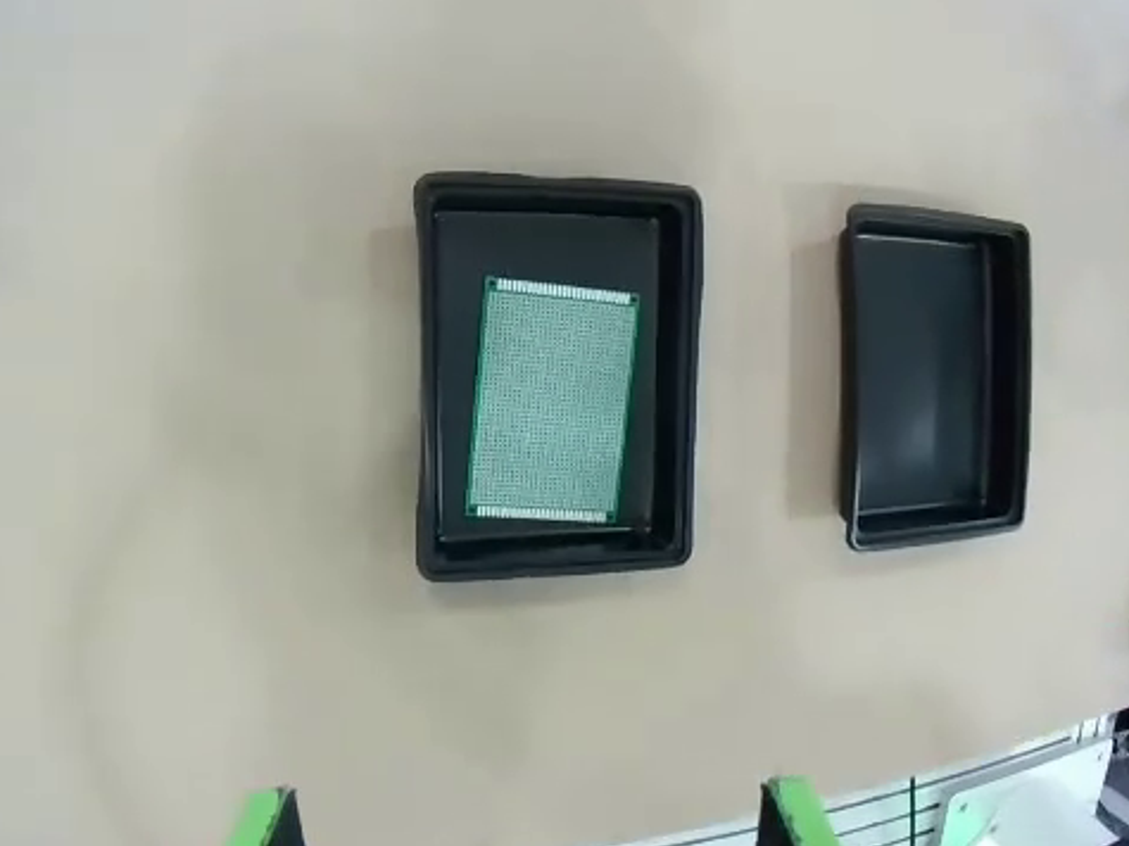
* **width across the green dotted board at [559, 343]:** 3.1in
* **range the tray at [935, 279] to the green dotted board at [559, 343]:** 9.3in
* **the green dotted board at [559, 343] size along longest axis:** 4.7in
